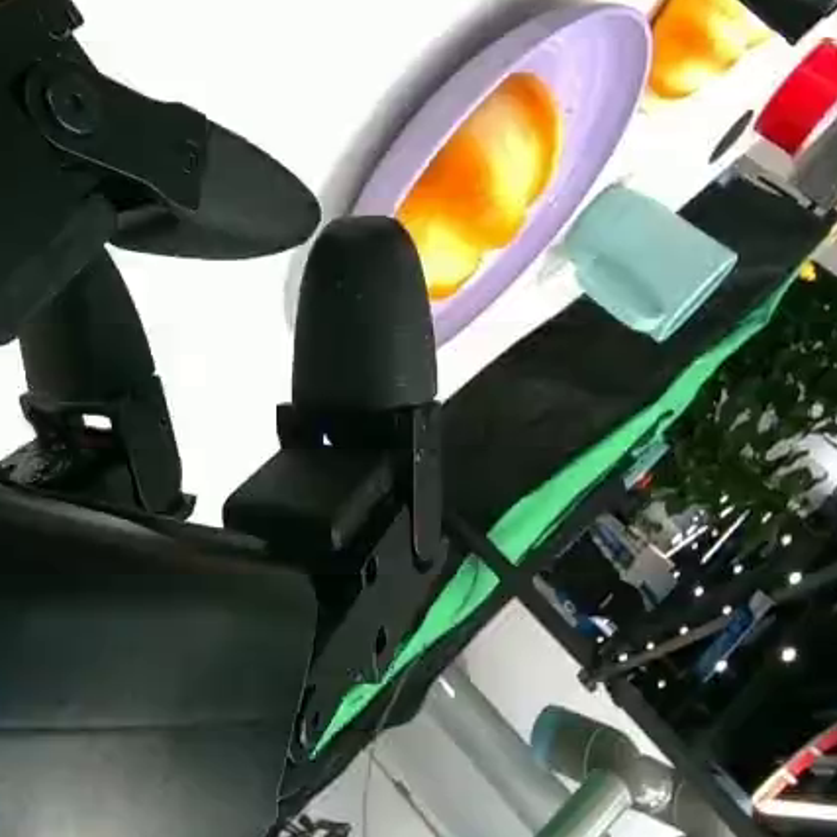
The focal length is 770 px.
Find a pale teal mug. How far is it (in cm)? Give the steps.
Location: (649, 259)
Edges: (605, 310), (676, 214)
Apparent span = sqrt((676 - 605)**2 + (310 - 214)**2) = 119 px
Actual span ~ 8.2 cm
Distance = focal length * actual span / apparent span = 770 * 8.2 / 119 = 53.1 cm
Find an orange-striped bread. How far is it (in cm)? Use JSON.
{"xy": [479, 181], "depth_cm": 27.3}
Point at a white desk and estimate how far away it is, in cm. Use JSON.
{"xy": [234, 34], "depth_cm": 19.6}
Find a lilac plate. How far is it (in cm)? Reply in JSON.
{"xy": [596, 63], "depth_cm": 34.7}
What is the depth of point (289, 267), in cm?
30.0
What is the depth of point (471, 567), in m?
0.933
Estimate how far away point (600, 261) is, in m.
0.529
